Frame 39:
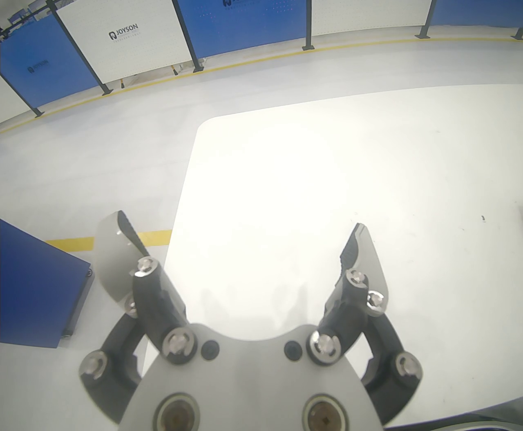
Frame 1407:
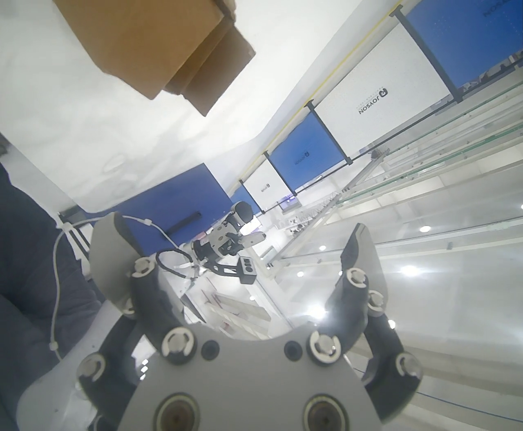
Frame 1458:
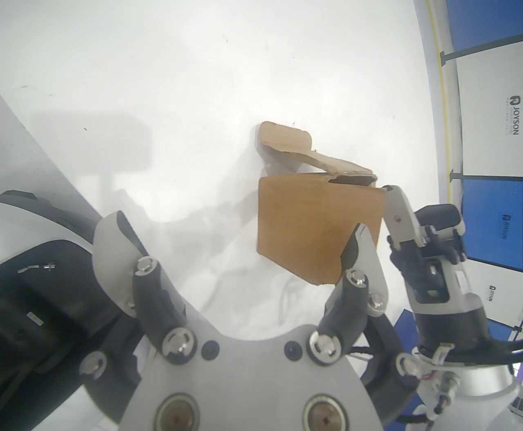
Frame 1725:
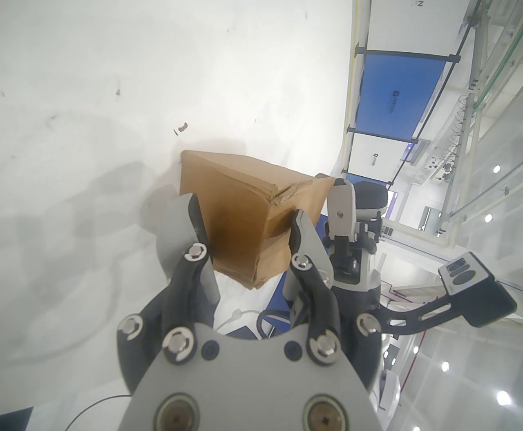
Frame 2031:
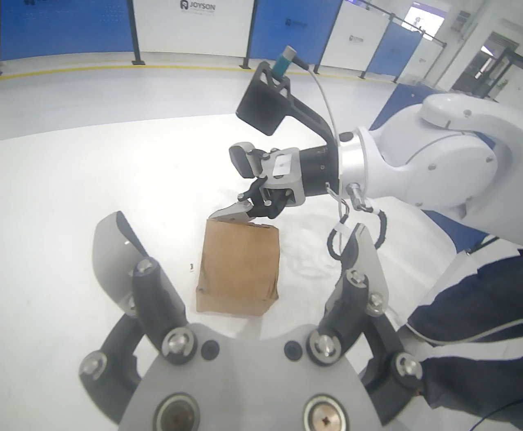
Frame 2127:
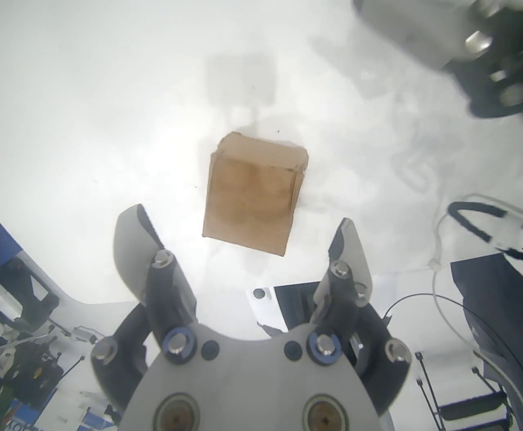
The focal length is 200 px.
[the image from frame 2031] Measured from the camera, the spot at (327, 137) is 17.4 centimetres away.
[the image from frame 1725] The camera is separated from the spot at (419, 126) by 297.5 centimetres.
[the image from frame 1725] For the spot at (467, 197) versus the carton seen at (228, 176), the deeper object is the spot at (467, 197).
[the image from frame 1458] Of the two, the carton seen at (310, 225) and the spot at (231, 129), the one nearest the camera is the carton seen at (310, 225).
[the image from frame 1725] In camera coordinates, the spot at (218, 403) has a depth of 5.1 centimetres.
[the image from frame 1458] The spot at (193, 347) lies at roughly 6.0 centimetres from the camera.
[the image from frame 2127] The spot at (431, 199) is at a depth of 21.8 centimetres.
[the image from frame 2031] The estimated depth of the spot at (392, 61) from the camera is 411.6 centimetres.
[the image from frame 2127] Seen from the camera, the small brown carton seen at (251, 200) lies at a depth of 14.7 centimetres.
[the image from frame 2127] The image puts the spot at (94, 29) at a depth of 17.1 centimetres.
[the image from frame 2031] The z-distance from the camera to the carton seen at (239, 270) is 19.4 centimetres.
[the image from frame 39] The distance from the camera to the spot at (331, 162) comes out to 36.7 centimetres.
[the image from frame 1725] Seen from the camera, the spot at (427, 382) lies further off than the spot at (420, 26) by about 298.7 centimetres.
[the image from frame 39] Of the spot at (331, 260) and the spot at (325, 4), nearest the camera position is the spot at (331, 260).
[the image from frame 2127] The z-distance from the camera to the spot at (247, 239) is 16.7 centimetres.
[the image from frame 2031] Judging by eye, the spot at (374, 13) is 305.4 centimetres from the camera.
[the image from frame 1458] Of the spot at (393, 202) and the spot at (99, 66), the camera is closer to the spot at (99, 66).
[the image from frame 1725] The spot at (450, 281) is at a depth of 15.5 centimetres.
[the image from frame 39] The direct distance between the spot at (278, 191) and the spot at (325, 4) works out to 304.9 centimetres.
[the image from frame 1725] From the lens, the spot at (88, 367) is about 13.3 centimetres away.
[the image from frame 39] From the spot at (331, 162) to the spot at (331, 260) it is 19.6 centimetres.
